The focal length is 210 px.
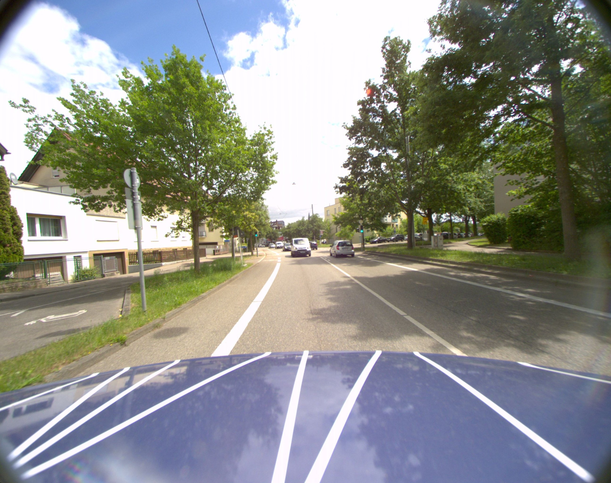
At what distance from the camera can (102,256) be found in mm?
17076

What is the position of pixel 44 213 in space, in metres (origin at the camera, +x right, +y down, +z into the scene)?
(-16.33, -1.87, 13.35)

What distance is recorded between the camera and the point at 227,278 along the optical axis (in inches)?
380

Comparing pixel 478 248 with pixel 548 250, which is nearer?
pixel 548 250

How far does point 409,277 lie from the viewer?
30.2 feet

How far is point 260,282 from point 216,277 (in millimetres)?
1891

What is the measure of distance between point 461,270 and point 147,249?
25.9m

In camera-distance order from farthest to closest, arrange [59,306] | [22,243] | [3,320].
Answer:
[22,243]
[59,306]
[3,320]

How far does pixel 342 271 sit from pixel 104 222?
62.8ft

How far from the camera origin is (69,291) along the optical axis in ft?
35.5

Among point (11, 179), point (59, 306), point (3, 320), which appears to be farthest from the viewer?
point (11, 179)

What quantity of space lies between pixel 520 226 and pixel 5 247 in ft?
94.9

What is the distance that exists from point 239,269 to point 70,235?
41.1ft

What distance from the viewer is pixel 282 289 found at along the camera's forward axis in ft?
25.1

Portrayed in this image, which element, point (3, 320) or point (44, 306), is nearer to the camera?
point (3, 320)

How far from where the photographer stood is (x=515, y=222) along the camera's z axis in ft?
46.2

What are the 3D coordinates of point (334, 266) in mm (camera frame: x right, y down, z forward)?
(1840, 1488, 14158)

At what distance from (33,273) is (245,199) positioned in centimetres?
1348

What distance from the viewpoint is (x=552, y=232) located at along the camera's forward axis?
465 inches

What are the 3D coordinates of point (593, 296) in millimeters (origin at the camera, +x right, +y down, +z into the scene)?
(6898, 1264, 5152)

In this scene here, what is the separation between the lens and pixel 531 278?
22.7 ft

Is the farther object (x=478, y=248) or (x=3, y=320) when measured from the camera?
(x=478, y=248)

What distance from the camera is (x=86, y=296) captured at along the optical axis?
9.08 meters
